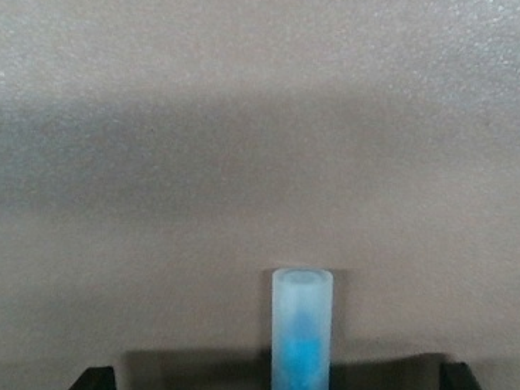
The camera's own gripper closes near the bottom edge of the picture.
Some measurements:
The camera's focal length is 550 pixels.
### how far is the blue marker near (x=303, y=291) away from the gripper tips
0.037 meters

